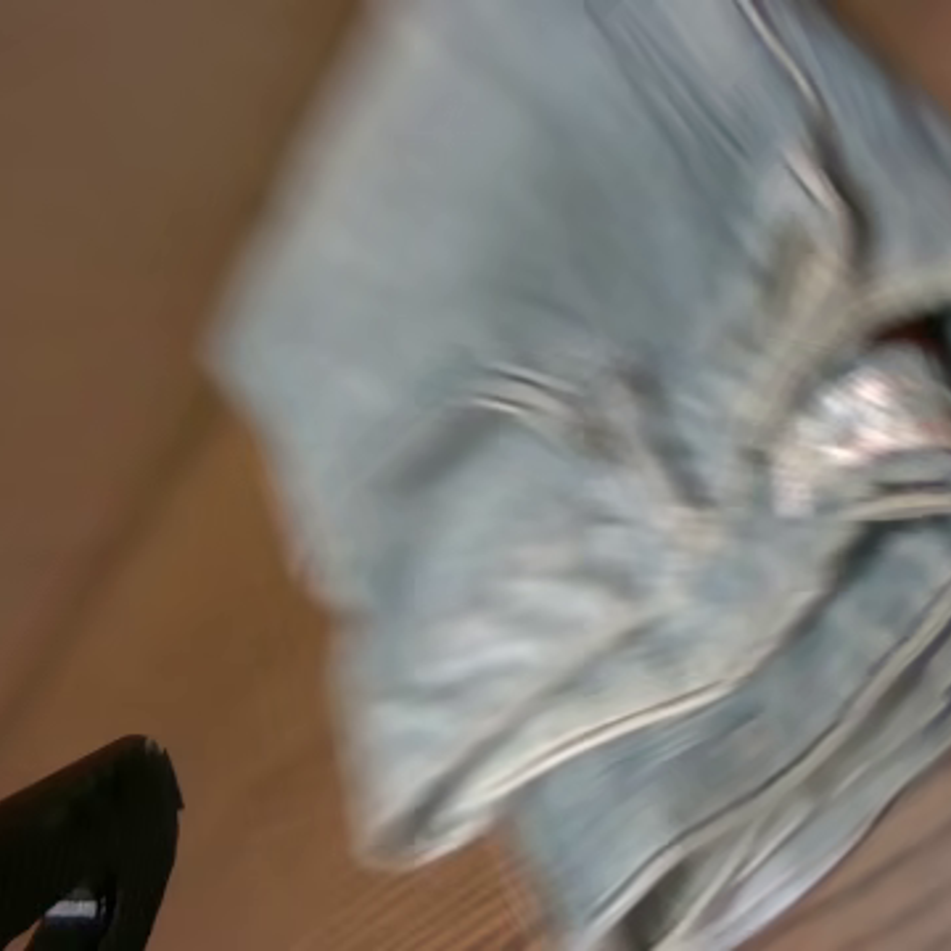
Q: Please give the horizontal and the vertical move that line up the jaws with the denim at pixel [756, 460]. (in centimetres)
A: 3.5 right / 0.2 up
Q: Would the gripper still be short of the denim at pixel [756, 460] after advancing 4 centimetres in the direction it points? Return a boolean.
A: true
